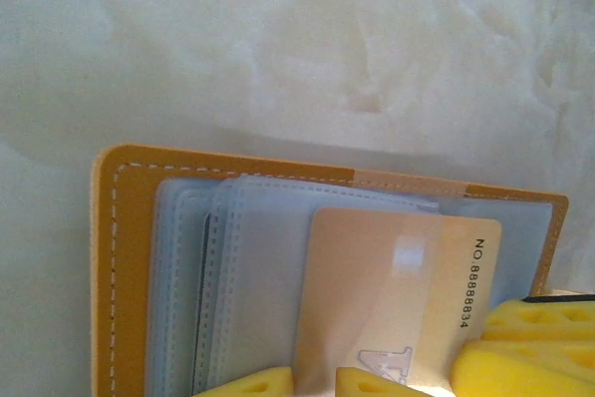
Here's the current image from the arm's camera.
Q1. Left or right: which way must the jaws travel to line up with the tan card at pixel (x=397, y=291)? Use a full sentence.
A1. Compared with the jaws, the tan card at pixel (x=397, y=291) is off to the right.

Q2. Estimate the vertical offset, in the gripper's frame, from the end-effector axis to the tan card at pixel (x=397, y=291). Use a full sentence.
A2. In the gripper's frame, the tan card at pixel (x=397, y=291) sits relative to its pointing line, up or down, at 20 millimetres up.

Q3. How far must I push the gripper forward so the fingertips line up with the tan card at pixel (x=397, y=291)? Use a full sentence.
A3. Measured along the approach axis, the fingertips are short of the tan card at pixel (x=397, y=291) by 10 millimetres.

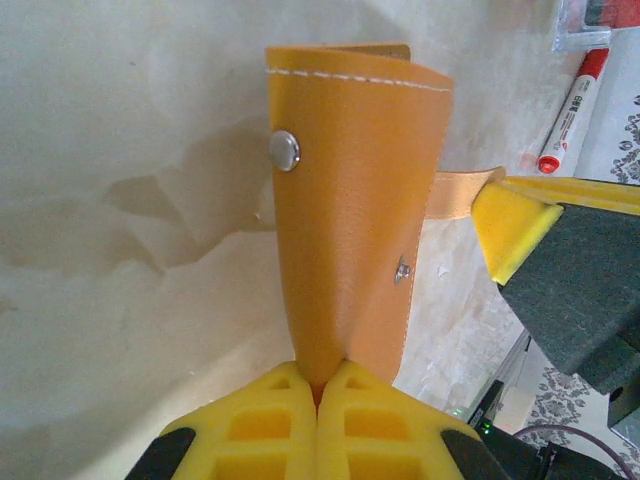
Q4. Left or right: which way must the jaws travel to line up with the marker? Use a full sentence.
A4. Compared with the jaws, the marker is off to the right.

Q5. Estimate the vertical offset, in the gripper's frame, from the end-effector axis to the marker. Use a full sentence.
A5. In the gripper's frame, the marker sits relative to its pointing line, up or down, at 32 millimetres up.

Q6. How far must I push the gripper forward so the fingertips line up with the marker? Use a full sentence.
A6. Measured along the approach axis, the fingertips are short of the marker by 286 millimetres.

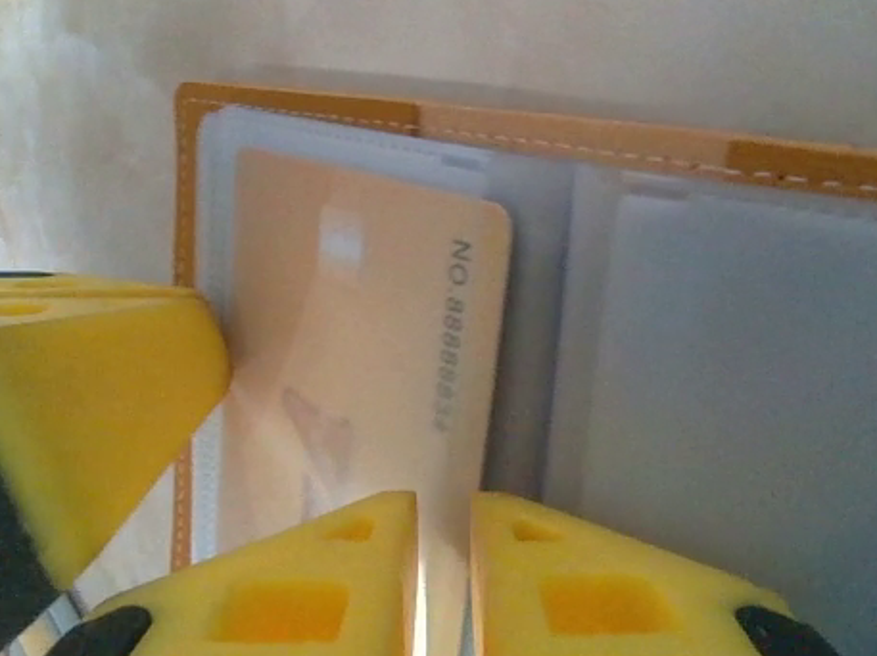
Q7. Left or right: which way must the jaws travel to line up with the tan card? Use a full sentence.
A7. Compared with the jaws, the tan card is off to the left.

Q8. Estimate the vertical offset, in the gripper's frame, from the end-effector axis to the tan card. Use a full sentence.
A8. In the gripper's frame, the tan card sits relative to its pointing line, up or down, at 22 millimetres up.

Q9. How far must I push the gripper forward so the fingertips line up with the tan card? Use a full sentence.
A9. Measured along the approach axis, the fingertips are short of the tan card by 25 millimetres.

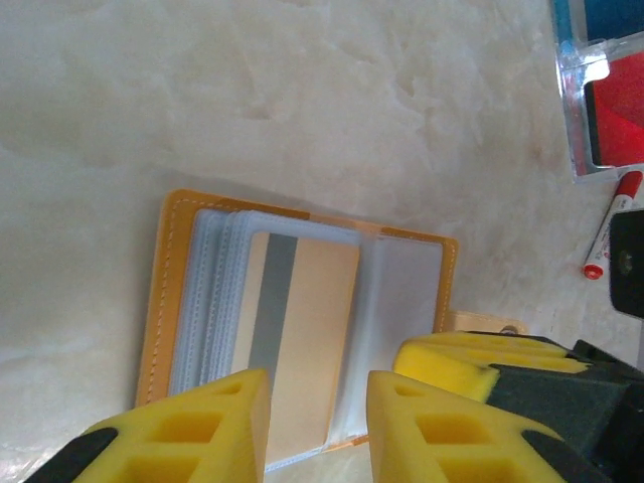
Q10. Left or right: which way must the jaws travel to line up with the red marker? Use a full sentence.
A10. Compared with the jaws, the red marker is off to the right.

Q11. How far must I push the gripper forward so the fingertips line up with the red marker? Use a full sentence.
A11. Measured along the approach axis, the fingertips are short of the red marker by 251 millimetres.

